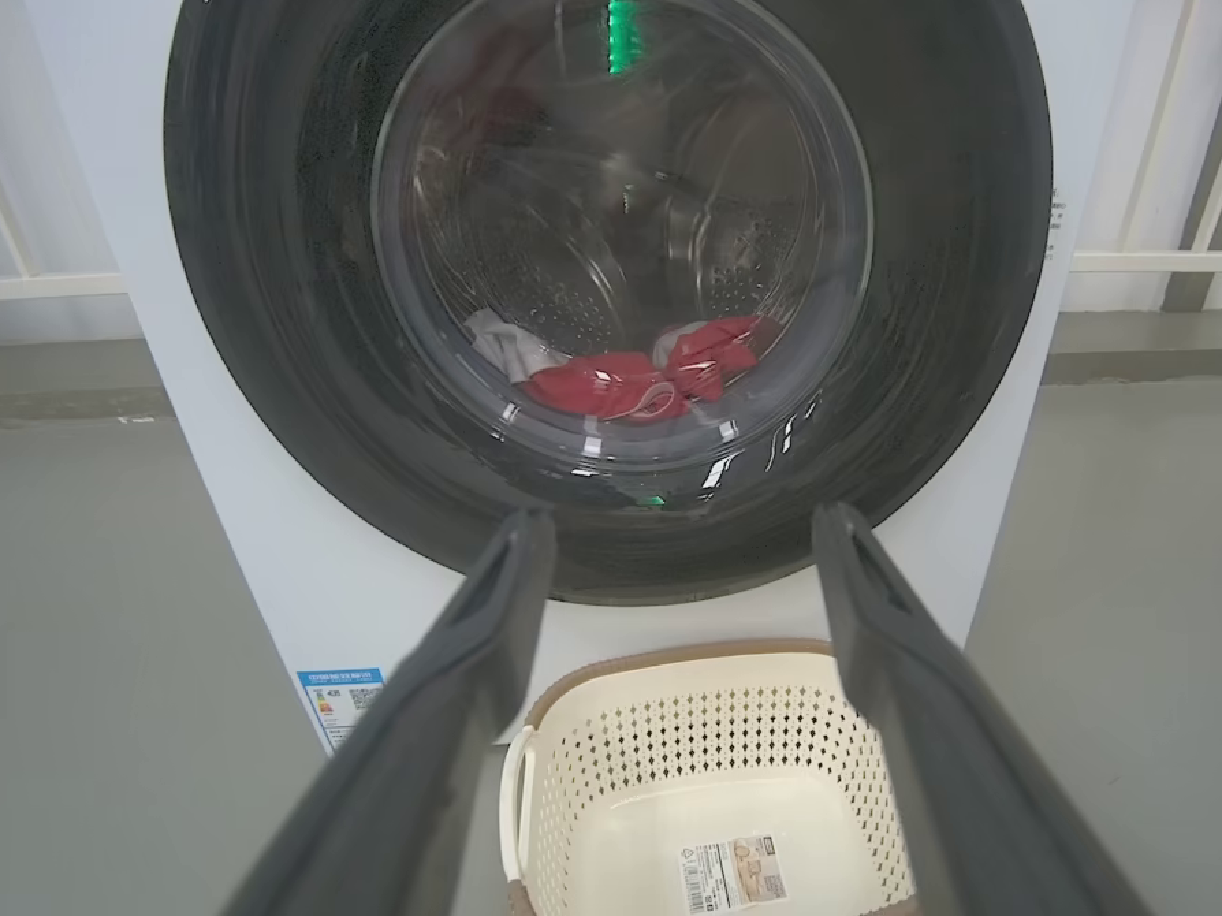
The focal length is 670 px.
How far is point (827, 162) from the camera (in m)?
0.421
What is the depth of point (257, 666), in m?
0.677
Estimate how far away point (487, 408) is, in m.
0.471
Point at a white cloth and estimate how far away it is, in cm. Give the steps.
Pixel: (509, 346)
Endpoints: (469, 317), (539, 370)
Span in pixels = √((539 - 469)² + (370 - 317)²) = 88 px
Physical span ≈ 5.9 cm
Distance = focal length · physical span / span in pixels = 670 · 5.9 / 88 = 44.9 cm
